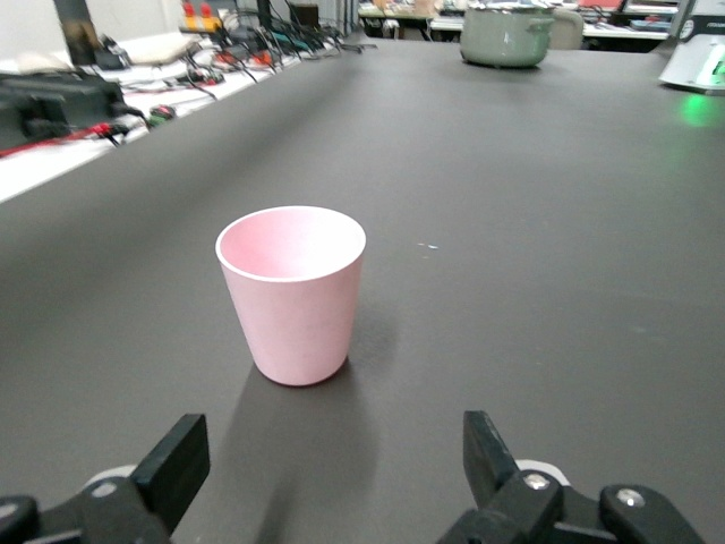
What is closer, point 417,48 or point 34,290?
point 34,290

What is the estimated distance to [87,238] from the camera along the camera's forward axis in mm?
383

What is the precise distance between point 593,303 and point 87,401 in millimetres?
333

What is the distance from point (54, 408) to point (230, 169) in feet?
1.162

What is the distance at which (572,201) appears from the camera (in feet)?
1.551

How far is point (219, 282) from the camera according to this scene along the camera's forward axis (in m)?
0.333

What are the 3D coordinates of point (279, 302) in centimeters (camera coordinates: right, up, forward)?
(-4.1, -1.2, 20.7)

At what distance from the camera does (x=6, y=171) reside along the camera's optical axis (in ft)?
1.666

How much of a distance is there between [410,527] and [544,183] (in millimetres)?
438

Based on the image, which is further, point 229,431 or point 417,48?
point 417,48

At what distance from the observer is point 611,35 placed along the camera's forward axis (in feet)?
8.180

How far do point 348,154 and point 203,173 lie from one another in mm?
184

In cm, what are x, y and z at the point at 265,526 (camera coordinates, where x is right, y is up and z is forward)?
(-4.3, -10.6, 18.5)

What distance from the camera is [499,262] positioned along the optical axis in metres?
0.367

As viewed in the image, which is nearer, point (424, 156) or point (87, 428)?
point (87, 428)

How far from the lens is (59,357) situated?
264 mm

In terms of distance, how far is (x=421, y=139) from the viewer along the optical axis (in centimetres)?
64.3
